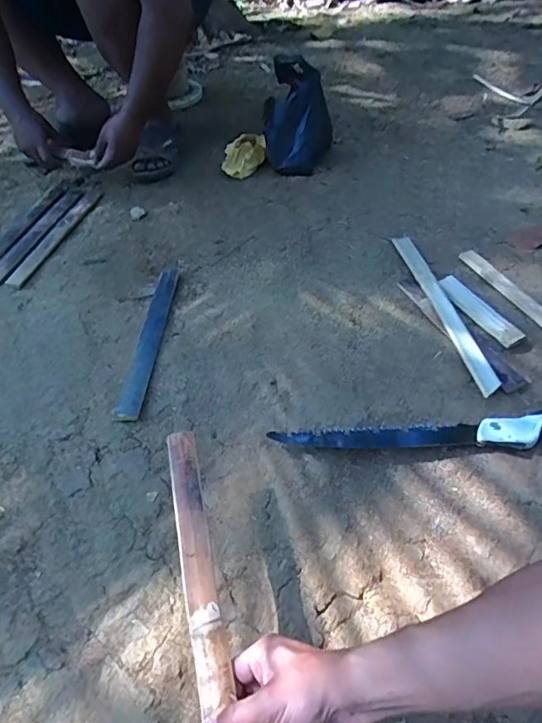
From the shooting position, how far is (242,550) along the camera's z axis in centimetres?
60.8

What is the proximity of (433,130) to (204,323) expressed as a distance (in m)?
0.909

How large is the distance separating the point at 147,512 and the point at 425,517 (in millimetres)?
362

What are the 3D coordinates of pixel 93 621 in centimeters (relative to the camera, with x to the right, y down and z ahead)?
(-20.8, 30.4, 56.9)

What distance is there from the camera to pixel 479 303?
0.839 metres

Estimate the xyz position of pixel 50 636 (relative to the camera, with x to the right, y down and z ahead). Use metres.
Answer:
(-0.255, 0.318, 0.562)

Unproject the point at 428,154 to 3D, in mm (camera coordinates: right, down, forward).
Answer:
(393, -515, 1210)

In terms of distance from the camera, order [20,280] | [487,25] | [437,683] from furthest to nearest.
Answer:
[487,25], [20,280], [437,683]

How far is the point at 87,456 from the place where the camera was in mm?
703

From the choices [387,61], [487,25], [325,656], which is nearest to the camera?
[325,656]

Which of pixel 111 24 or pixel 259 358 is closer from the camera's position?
pixel 259 358

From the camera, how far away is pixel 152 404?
757 mm

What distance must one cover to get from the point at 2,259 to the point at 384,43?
5.182 ft

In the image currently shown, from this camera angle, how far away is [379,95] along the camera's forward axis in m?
1.480

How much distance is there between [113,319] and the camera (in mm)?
890

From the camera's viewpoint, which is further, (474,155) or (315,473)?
(474,155)

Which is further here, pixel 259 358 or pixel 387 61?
pixel 387 61

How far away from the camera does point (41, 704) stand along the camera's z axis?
518 mm

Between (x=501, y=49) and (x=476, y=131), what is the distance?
0.638 meters

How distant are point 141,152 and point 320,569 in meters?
1.091

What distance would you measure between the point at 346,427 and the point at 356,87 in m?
1.300

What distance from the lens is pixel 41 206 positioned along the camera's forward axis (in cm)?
116.2

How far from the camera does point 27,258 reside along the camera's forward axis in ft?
3.380
